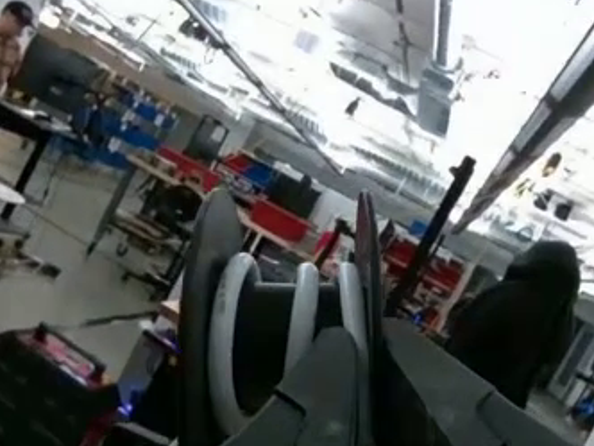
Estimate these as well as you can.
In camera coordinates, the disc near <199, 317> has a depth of 0.11 m.
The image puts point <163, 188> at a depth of 5.53 m.
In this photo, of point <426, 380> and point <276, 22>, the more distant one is point <276, 22>.
